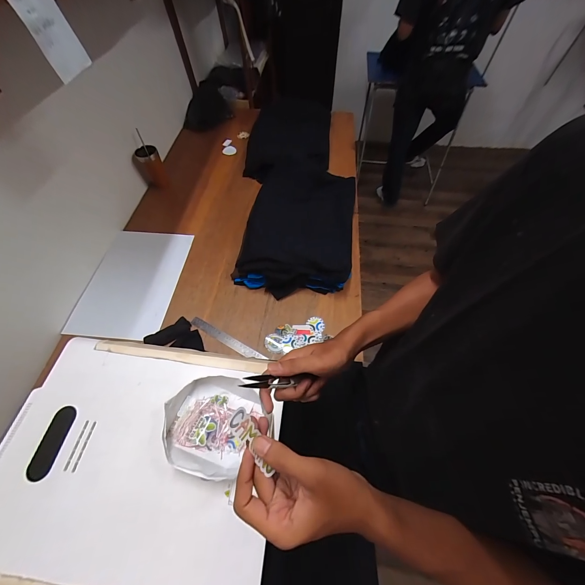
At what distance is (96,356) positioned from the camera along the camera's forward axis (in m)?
0.56

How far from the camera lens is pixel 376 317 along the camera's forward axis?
40.6 centimetres

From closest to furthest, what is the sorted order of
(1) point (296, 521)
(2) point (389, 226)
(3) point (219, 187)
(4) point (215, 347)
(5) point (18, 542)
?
(1) point (296, 521), (5) point (18, 542), (4) point (215, 347), (3) point (219, 187), (2) point (389, 226)

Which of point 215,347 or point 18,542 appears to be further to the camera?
point 215,347

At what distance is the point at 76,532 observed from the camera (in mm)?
426

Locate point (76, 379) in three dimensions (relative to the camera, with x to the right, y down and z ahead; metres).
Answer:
(-0.450, 0.181, 0.541)

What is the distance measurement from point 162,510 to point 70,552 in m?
0.14

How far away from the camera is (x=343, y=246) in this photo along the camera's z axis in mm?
919

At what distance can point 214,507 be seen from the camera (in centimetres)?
44.5

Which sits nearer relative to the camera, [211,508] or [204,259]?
[211,508]

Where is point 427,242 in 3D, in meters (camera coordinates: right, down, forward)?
(1.053, -0.386, 2.018)

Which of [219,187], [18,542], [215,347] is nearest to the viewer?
[18,542]

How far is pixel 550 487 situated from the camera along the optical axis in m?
0.20

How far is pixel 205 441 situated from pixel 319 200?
2.763ft

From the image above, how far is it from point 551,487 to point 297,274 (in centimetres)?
64.6

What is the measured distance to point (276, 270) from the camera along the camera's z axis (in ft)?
2.57

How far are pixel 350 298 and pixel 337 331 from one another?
0.12m

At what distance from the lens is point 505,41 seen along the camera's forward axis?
6.028 ft

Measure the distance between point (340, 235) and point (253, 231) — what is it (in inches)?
12.34

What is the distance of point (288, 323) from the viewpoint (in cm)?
81.4

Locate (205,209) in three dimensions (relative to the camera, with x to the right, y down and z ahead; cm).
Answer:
(-35.1, -33.3, 103.9)

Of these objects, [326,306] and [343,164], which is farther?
[343,164]

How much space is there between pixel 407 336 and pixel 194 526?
0.47 metres
